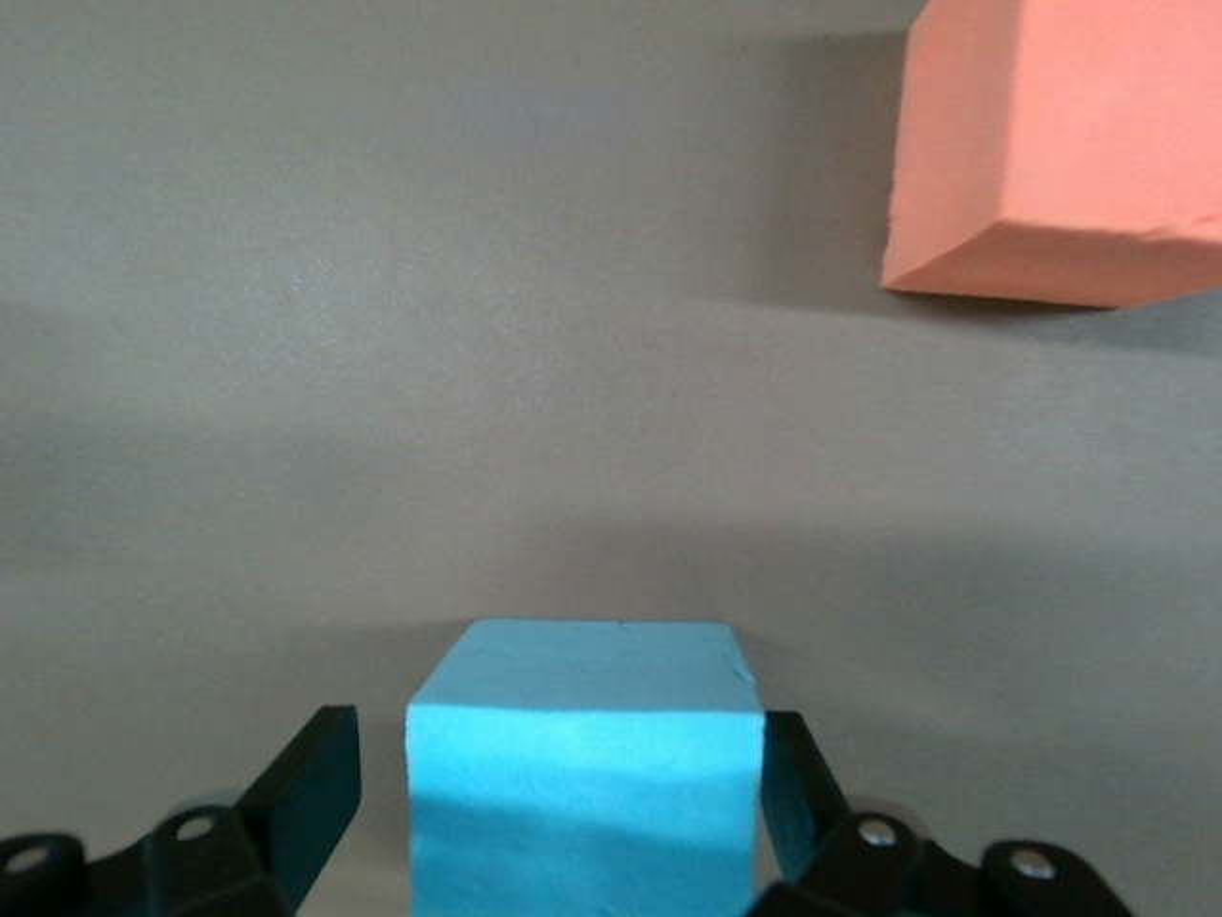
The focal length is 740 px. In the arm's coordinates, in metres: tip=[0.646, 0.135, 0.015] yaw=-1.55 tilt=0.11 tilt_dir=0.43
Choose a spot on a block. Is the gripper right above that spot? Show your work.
Block: at (585, 767)
Where the gripper would land: (567, 730)
Error right in the picture: about 0.007 m
Error up in the picture: about 0.008 m, ignoring height (the point only appears below the landing spot because of the viewpoint)
Picture right, in the arm's axes = (cos(yaw), sin(yaw)) = (cos(-1.55), sin(-1.55)) = (0.021, -1.000)
Picture up, in the arm's axes = (-sin(yaw), cos(yaw)) = (1.000, 0.021)
Move = error right * picture right + error up * picture up = 0.007 * (0.021, -1.000) + 0.008 * (1.000, 0.021) = (0.008, -0.007) m
Goal = tip + move = (0.646, 0.135) + (0.008, -0.007) = (0.654, 0.128) m
Length of the move = sqrt(0.008^2 + (-0.007)^2) = 0.011 m
Lined up (within 0.02 m)? 0.011 < 0.02, so yes
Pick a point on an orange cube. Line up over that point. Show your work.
Orange cube: at (1058, 142)
Where the gripper would land: (567, 730)
Error right in the picture: about 0.086 m
Error up in the picture: about 0.111 m
Picture right, in the arm's axes = (cos(yaw), sin(yaw)) = (cos(-1.55), sin(-1.55)) = (0.021, -1.000)
Picture up, in the arm's axes = (-sin(yaw), cos(yaw)) = (1.000, 0.021)
Move = error right * picture right + error up * picture up = 0.086 * (0.021, -1.000) + 0.111 * (1.000, 0.021) = (0.113, -0.084) m
Goal = tip + move = (0.646, 0.135) + (0.113, -0.084) = (0.759, 0.051) m
Length of the move = sqrt(0.113^2 + (-0.084)^2) = 0.141 m
Lined up already (within 0.02 m)? 0.141 >= 0.02, so no
